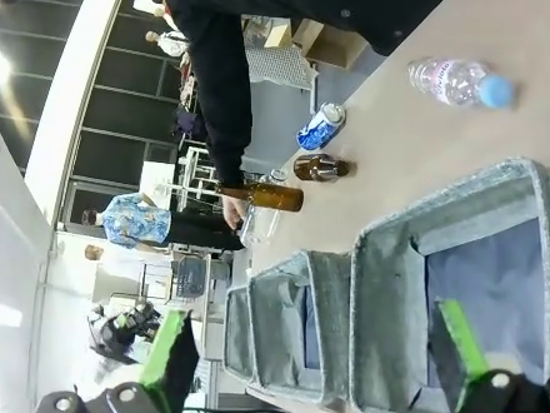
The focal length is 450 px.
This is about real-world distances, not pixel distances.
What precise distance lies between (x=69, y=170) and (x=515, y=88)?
633.4 cm

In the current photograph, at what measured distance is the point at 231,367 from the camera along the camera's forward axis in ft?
3.72

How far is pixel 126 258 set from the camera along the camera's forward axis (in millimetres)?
5128

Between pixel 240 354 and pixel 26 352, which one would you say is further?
pixel 26 352

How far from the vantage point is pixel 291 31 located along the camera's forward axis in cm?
308.0

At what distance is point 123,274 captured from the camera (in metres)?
5.04

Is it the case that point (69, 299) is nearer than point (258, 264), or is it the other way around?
point (258, 264)

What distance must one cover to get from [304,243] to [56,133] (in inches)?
222.35

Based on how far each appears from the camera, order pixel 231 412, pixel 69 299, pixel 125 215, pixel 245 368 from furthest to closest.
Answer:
pixel 69 299
pixel 125 215
pixel 231 412
pixel 245 368

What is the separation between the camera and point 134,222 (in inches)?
177.17

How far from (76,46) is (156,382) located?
22.347 ft

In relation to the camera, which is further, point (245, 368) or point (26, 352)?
point (26, 352)

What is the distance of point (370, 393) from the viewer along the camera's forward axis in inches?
19.12

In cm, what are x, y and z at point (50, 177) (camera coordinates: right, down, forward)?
(-298.6, -35.9, 548.1)

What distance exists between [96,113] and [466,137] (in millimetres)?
6466

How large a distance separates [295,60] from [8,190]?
3.04m

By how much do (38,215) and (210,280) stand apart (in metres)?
3.38

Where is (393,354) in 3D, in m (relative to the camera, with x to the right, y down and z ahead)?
(0.140, 0.180, 0.512)

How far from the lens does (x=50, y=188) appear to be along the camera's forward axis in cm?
546.1

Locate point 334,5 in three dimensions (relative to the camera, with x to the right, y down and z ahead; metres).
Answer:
(0.088, -0.307, 0.640)

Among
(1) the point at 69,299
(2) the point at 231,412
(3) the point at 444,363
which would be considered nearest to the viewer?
(3) the point at 444,363

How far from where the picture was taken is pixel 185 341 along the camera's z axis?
0.14 meters

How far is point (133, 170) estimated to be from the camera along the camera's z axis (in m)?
6.30
